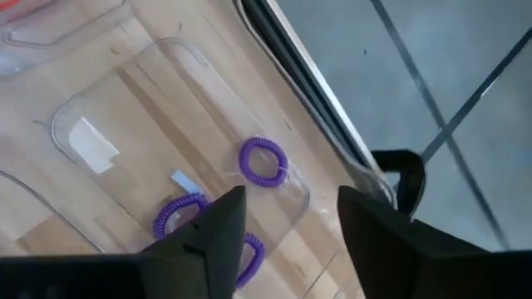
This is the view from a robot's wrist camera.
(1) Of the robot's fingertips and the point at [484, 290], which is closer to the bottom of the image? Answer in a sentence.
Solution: The point at [484, 290] is closer to the bottom edge than the robot's fingertips.
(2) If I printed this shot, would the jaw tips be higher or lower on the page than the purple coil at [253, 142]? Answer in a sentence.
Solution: The jaw tips are lower in the shot.
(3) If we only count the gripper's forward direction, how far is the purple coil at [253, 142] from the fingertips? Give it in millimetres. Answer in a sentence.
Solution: Projected onto the approach axis, the distance from the fingertips to the purple coil at [253, 142] comes to 175 millimeters.
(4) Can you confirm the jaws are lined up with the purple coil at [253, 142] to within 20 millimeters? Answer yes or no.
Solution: no
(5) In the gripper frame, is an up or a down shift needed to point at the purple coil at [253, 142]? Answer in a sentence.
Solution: For pointing at the purple coil at [253, 142], the required vertical shift in the tool frame is down.
